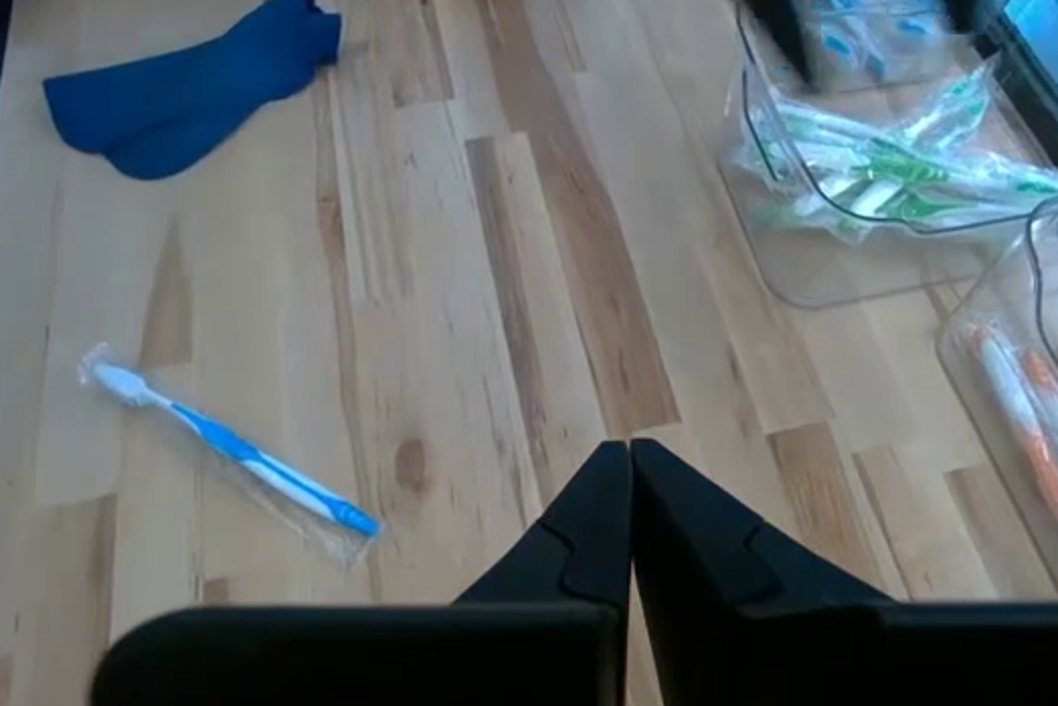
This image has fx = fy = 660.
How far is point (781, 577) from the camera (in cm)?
6.1
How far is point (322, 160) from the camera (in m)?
0.45
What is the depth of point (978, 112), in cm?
47.0
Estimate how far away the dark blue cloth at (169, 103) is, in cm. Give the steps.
Actual span ~ 19.5 cm
Edge pixels: (68, 142), (338, 39)
Apparent span = sqrt((338 - 68)**2 + (142 - 39)**2) = 289 px
Distance = focal length * actual span / apparent span = 660 * 19.5 / 289 = 44.5 cm
